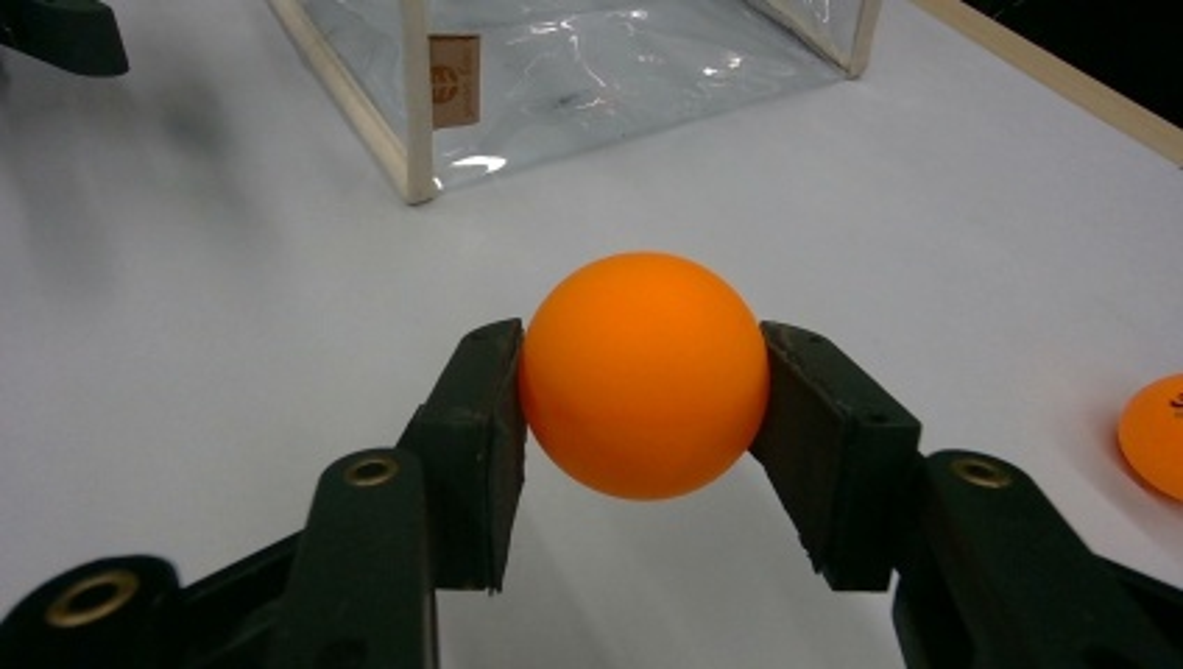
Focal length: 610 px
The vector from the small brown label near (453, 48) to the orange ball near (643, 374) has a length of 161 mm.
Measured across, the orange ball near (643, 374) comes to 33 mm.
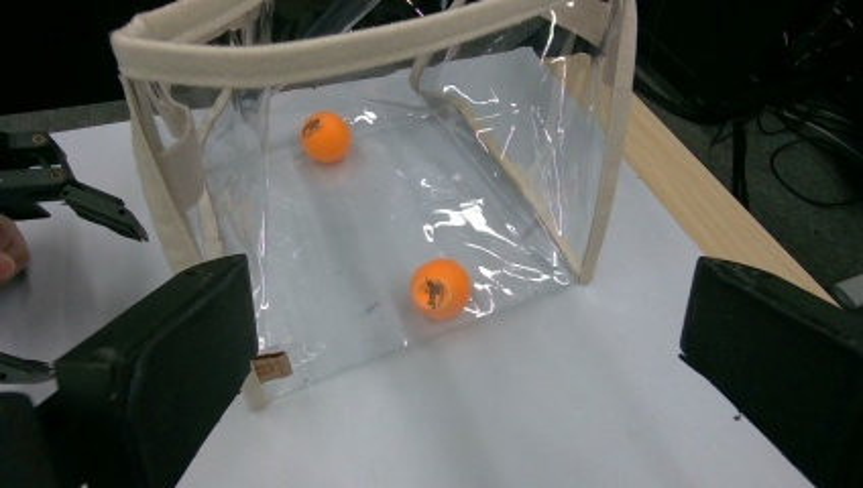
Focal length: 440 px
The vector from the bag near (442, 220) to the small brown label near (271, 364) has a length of 173 mm.
